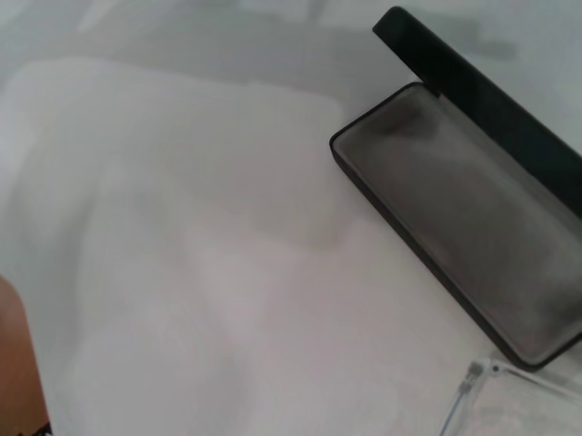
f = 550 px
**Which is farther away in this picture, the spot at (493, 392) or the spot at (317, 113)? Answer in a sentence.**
Between the spot at (493, 392) and the spot at (317, 113), the one lying at greater depth is the spot at (317, 113).

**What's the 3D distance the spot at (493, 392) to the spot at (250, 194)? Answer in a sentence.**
The real-world distance between the spot at (493, 392) and the spot at (250, 194) is approximately 0.168 m.

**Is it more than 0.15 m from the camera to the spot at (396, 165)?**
yep

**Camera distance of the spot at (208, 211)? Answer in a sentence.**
In this image, the depth of the spot at (208, 211) is roughly 0.330 m.

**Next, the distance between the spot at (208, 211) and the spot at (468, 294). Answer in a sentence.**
The real-world distance between the spot at (208, 211) and the spot at (468, 294) is approximately 0.155 m.

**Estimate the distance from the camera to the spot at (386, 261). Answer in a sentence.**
The estimated depth of the spot at (386, 261) from the camera is 0.292 m.

